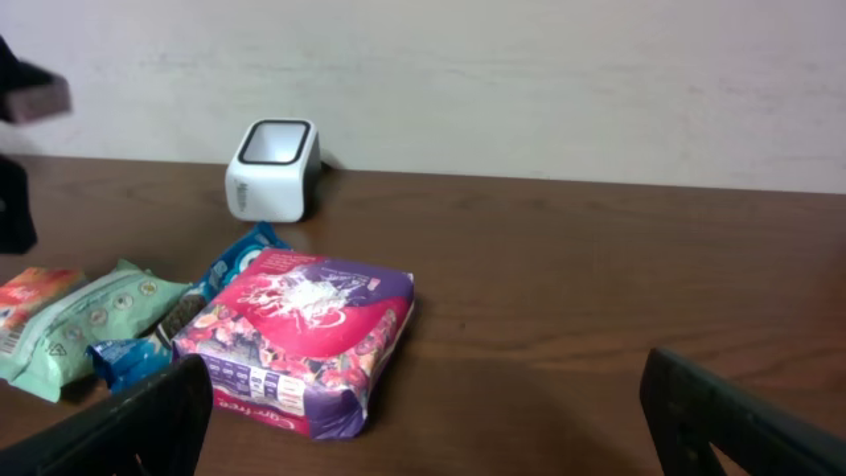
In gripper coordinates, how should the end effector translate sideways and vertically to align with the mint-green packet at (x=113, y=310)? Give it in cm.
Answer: Move 22.6 centimetres to the left and 10.7 centimetres down.
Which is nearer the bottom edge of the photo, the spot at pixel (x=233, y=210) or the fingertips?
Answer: The fingertips are nearer the bottom of the photo than the spot at pixel (x=233, y=210).
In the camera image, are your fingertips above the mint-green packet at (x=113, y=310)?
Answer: No.
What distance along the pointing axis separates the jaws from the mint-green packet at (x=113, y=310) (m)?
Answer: 0.187 metres ahead.
